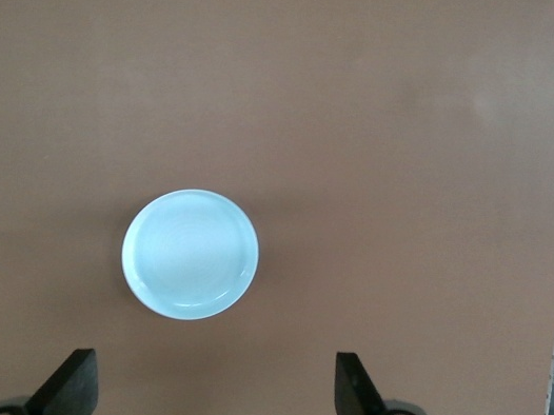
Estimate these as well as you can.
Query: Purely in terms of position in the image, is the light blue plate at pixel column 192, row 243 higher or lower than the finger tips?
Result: higher
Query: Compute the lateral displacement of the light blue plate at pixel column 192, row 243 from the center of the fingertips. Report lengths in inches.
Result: left by 2.5
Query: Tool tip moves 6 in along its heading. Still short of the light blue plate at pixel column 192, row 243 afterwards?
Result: yep
